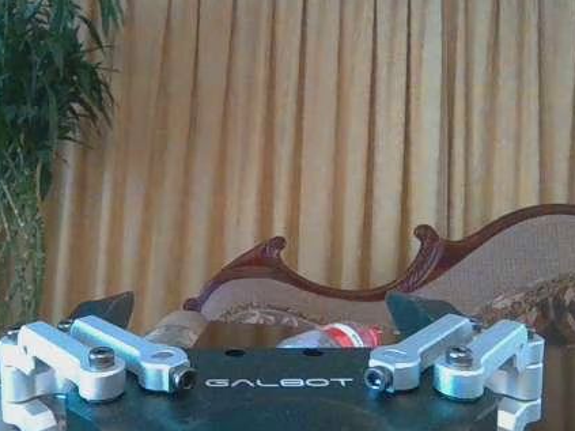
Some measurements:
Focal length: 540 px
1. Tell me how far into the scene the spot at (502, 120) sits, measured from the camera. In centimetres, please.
263.8
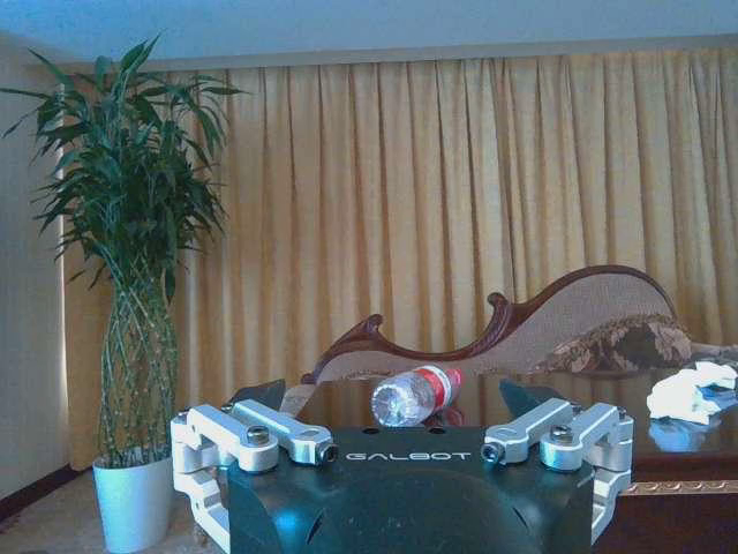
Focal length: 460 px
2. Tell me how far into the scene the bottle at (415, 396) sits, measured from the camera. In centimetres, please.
55.9
